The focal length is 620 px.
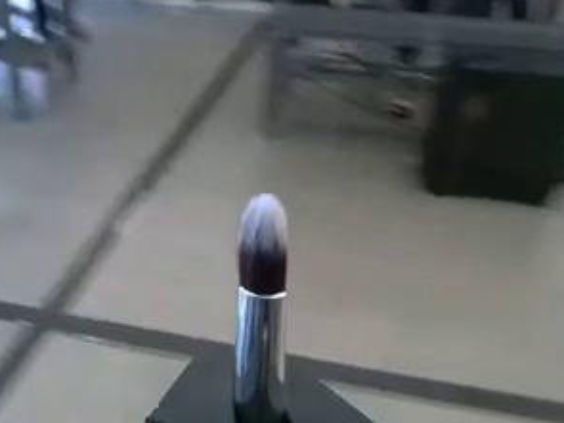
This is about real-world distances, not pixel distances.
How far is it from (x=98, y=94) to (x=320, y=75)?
1.10 m

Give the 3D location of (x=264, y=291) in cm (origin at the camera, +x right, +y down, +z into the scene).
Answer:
(-0.2, 1.1, 8.2)

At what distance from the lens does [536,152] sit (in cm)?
227.7

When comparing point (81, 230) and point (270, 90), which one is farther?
point (270, 90)

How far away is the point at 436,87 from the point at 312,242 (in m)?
0.70

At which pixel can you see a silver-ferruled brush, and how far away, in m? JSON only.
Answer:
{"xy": [260, 301], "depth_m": 0.082}

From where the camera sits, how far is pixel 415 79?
2708mm

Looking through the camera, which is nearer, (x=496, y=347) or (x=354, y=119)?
(x=496, y=347)

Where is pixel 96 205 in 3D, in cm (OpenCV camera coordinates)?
(-65.4, -2.1, 212.1)

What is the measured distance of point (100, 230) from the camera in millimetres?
1987

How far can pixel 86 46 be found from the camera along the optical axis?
3713 millimetres

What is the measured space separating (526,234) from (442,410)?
937 millimetres

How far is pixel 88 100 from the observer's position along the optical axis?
9.797 feet

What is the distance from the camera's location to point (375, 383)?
59.63 inches

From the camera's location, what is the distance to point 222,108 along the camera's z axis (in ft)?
9.83

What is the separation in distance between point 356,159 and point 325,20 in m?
0.55

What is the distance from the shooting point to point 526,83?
2166 millimetres
